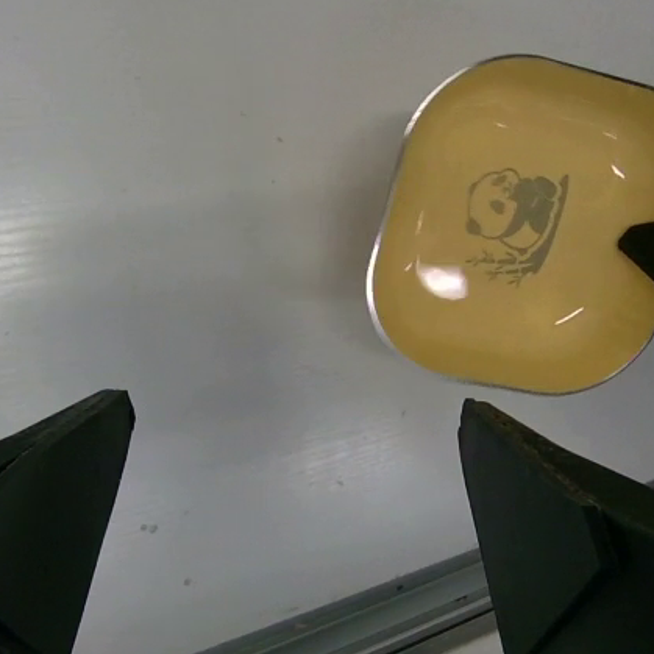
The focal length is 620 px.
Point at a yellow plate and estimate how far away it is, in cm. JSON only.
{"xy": [504, 284], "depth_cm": 30.5}
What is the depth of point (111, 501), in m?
0.141
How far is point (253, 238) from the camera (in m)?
0.333
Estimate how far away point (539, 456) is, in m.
0.102
